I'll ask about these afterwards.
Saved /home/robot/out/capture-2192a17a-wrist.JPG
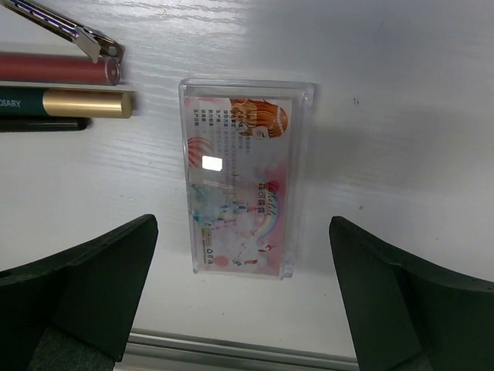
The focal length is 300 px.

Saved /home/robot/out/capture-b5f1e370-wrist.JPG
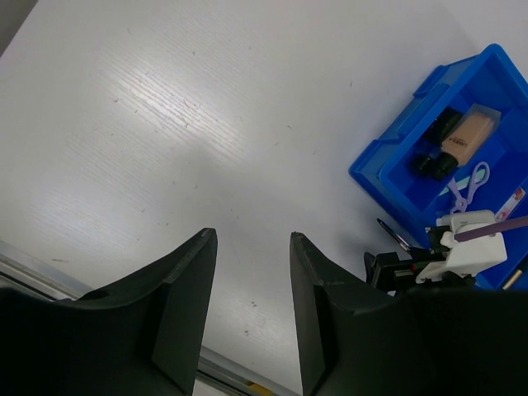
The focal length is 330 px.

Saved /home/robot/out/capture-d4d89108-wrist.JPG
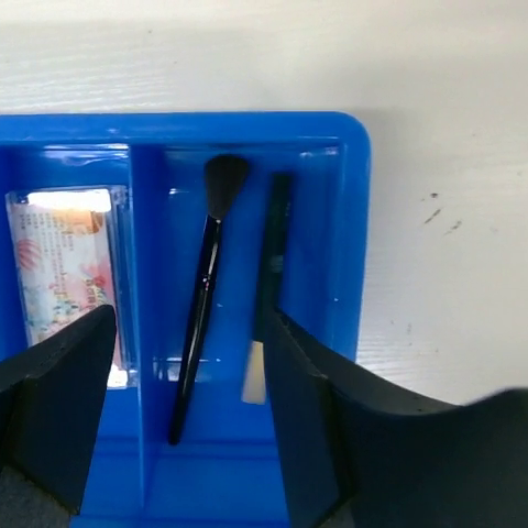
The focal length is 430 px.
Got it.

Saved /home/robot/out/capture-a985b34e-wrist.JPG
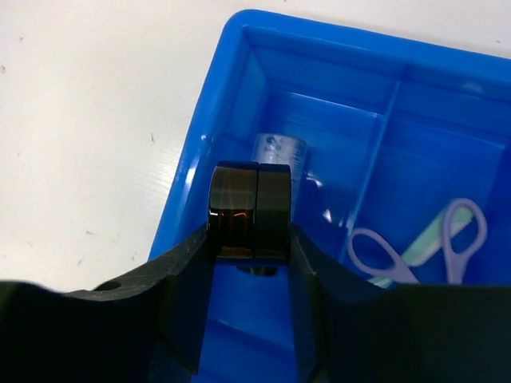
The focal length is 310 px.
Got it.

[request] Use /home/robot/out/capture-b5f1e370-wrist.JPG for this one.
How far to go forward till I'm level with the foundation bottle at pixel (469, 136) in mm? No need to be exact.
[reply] 211 mm
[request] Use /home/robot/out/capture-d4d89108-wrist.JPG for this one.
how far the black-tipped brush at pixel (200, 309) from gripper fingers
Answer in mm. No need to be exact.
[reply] 96 mm
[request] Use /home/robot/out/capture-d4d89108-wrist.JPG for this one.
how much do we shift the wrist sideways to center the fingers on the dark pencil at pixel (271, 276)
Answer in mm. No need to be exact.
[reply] right by 42 mm
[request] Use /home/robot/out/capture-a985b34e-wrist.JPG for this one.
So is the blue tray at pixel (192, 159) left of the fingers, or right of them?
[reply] left
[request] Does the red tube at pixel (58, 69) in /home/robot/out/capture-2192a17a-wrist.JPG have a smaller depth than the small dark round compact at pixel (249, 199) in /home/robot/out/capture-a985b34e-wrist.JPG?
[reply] no
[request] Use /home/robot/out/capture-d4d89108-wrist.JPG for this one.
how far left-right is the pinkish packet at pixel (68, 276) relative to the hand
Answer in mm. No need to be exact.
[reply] left by 69 mm
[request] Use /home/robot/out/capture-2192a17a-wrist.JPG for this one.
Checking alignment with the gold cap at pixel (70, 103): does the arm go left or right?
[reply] left
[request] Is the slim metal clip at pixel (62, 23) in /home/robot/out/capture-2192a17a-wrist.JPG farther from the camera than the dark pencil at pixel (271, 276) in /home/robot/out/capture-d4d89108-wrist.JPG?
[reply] no
